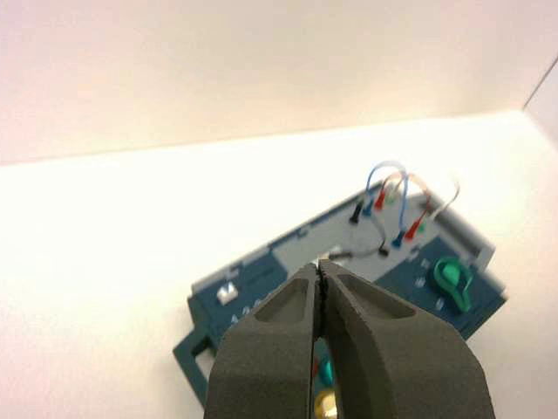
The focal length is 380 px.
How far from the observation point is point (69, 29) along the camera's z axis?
44.4 cm

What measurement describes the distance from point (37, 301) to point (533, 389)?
616mm

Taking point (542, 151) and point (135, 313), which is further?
point (542, 151)

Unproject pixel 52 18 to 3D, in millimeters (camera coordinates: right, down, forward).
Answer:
(-253, -214, 431)

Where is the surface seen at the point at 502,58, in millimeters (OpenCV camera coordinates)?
(412, -278, 678)

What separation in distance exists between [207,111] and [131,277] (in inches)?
10.72

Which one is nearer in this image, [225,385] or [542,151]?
[225,385]

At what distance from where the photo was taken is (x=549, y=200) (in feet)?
2.086

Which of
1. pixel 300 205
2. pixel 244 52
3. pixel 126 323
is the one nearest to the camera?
pixel 126 323

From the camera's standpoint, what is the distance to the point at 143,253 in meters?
0.510

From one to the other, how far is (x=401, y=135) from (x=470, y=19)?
21.0cm

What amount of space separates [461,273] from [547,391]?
7.87 inches

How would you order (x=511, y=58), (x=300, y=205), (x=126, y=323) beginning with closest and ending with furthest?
(x=126, y=323), (x=300, y=205), (x=511, y=58)

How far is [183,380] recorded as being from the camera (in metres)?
0.426

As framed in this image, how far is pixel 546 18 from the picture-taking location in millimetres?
629

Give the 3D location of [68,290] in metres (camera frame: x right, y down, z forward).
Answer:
(-0.260, 0.100, 0.473)

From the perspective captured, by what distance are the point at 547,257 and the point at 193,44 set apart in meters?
0.606

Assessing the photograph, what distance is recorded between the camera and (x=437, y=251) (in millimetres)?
449

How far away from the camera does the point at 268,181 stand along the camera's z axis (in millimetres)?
600

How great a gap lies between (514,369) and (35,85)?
0.706 metres

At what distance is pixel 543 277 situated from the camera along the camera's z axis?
0.545 metres

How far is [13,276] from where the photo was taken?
476 mm

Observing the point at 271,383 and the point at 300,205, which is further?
the point at 300,205
